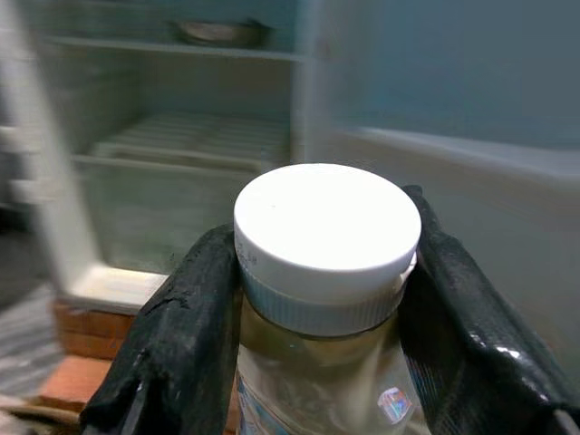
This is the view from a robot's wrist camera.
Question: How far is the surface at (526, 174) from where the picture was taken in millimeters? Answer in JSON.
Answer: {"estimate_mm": 212}

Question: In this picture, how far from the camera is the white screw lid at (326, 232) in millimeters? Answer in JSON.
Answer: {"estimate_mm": 69}

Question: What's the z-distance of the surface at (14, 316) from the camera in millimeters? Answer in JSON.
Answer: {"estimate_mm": 885}

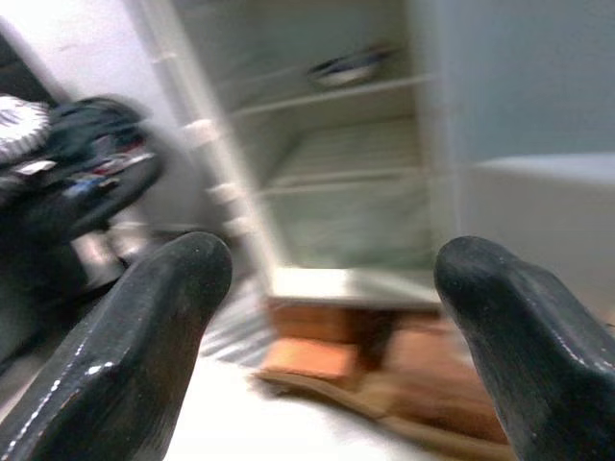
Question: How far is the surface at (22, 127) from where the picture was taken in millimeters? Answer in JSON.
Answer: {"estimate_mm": 1053}

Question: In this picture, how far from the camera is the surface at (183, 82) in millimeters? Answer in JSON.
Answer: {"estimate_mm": 639}

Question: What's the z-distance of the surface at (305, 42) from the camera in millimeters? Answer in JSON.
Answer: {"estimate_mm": 857}

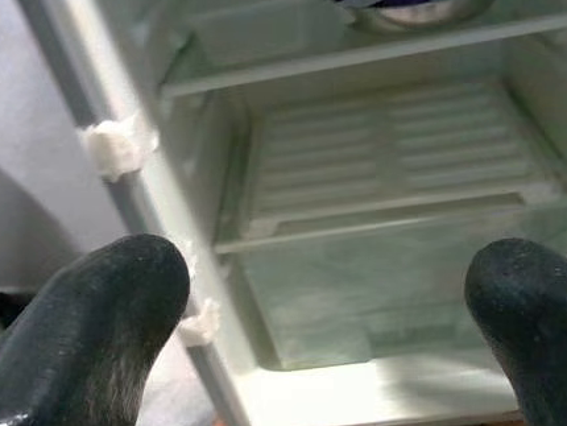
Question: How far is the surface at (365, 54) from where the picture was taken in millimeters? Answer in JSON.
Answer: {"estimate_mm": 442}

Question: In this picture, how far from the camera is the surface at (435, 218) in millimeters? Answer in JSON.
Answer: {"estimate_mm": 526}

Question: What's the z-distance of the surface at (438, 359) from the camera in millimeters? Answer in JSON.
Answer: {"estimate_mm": 658}

